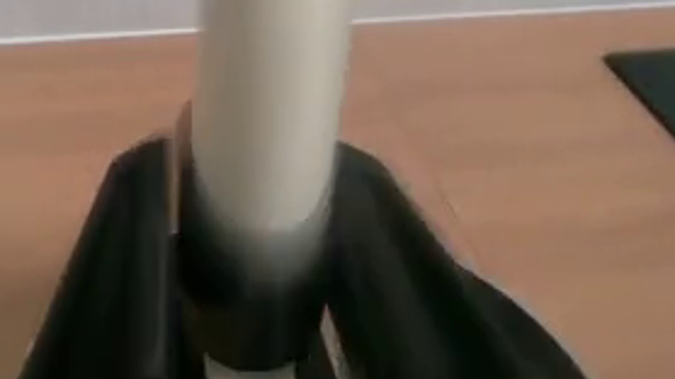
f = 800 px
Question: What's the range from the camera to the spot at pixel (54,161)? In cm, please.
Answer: 49 cm from the camera.

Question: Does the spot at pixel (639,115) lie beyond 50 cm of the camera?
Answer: Yes.

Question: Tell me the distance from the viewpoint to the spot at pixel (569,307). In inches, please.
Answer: It's roughly 19 in from the lens.

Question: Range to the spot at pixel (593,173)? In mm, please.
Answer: The camera is 595 mm from the spot at pixel (593,173).

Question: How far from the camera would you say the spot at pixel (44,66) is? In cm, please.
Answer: 57 cm or so.

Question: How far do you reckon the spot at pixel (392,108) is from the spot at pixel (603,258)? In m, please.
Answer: Roughly 0.18 m.

